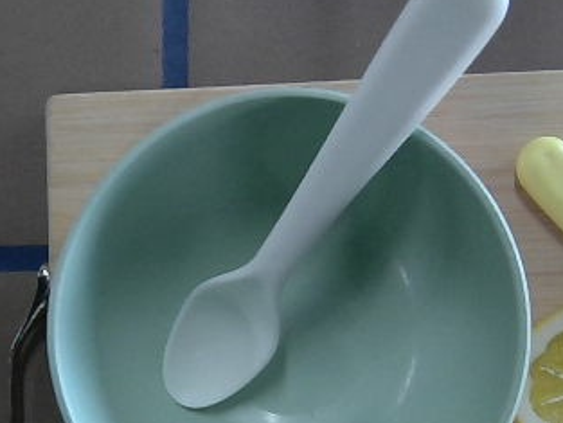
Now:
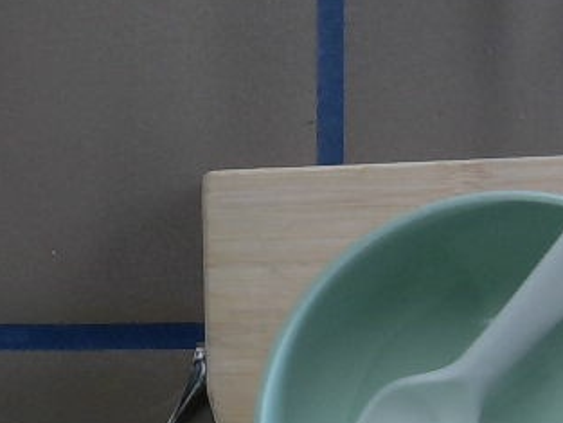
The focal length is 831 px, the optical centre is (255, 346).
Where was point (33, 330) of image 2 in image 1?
out of view
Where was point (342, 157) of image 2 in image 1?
[186, 85]
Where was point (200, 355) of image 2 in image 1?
[44, 273]
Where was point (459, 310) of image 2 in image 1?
[274, 219]
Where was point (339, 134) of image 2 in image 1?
[183, 62]
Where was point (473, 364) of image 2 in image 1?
[269, 261]
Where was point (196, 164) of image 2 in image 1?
[45, 91]
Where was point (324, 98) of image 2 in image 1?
[168, 27]
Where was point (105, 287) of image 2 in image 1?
out of view
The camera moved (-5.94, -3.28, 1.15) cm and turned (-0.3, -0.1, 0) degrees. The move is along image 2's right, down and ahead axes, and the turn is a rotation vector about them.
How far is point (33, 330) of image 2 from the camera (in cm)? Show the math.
Same point in image 1: out of view, so can't triangulate
Estimated depth ≈ 32.0 cm
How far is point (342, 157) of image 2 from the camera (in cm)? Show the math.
Same point in image 1: (186, 85)
Lens distortion: small
With the camera's turn undone = (186, 85) rotated by (0.3, 0.1, 0) degrees = (187, 80)
Parallax in x = 187 - 342 = -155 px
Pixels from centre = 187 - 255 = -68 px
Depth = (focal length · move right - pixels from centre · move ahead) / parallax = (831 · (-5.94) - (-68) · 1.15) / (-155) = (-4936.14 - (-78.2)) / (-155) = -4857.94 / (-155) = 31.3 cm
